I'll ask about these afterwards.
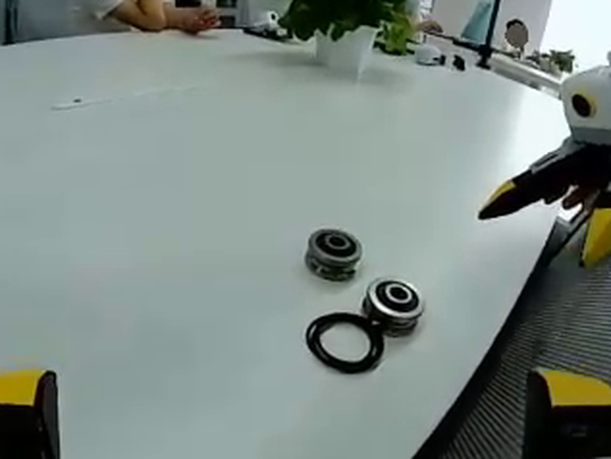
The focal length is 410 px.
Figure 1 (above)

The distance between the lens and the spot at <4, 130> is 0.409 metres.
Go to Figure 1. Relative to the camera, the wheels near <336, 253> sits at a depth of 0.301 metres.
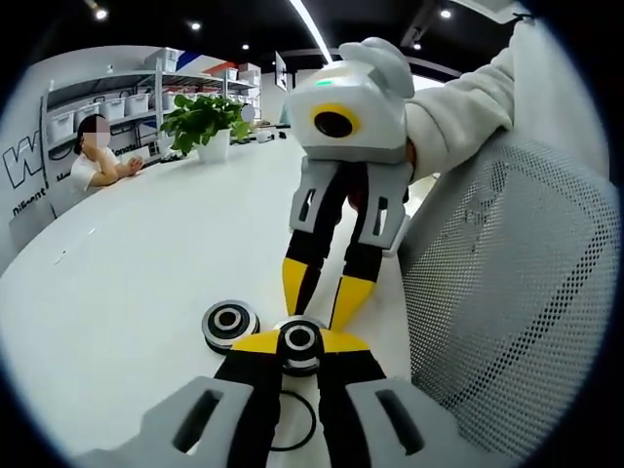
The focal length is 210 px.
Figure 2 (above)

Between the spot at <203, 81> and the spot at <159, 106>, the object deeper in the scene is the spot at <203, 81>.
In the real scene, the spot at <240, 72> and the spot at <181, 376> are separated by 4.937 metres, point to point.
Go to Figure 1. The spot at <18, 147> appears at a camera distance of 0.381 metres.
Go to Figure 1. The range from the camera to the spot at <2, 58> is 0.695 metres.
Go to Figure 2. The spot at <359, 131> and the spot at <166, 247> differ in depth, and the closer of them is the spot at <359, 131>.
